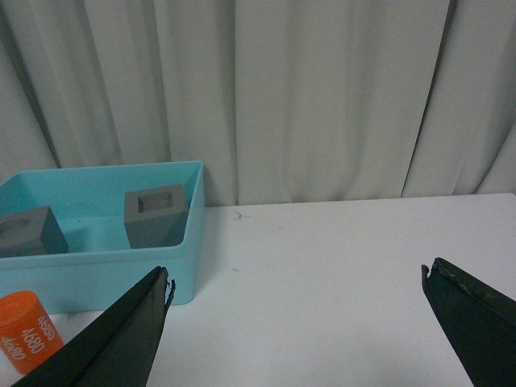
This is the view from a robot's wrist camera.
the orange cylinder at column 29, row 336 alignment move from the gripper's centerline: Left by 24 centimeters, down by 21 centimeters.
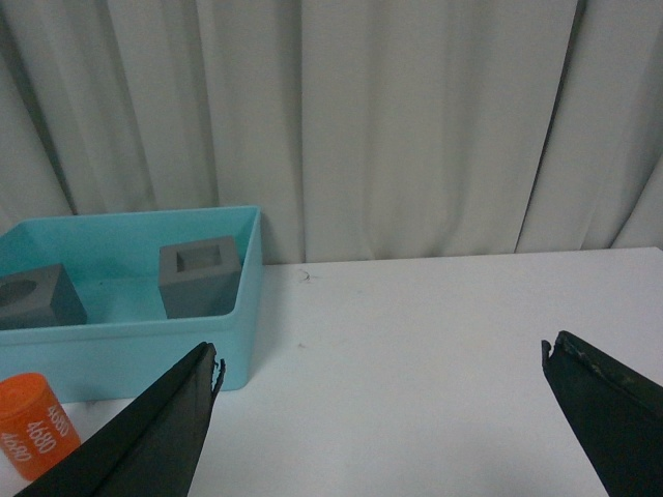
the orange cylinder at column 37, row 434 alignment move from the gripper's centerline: Left by 24 centimeters, down by 21 centimeters.
